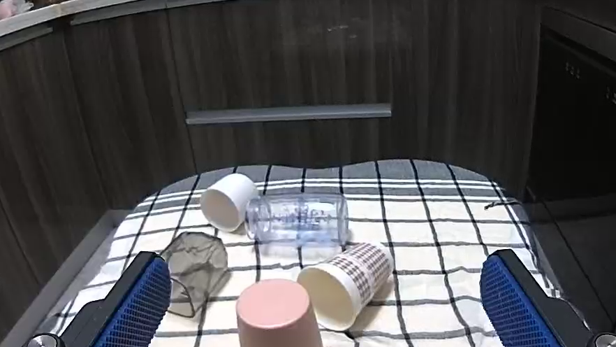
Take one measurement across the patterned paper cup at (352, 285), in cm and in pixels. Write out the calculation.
Actual size ≈ 5.9 cm
Opposite edges: (336, 255), (364, 307)
Size in the image = sqrt((364 - 336)^2 + (307 - 255)^2) = 59 px
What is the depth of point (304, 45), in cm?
110.6
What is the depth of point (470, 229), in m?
0.542
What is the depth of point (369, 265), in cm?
42.5
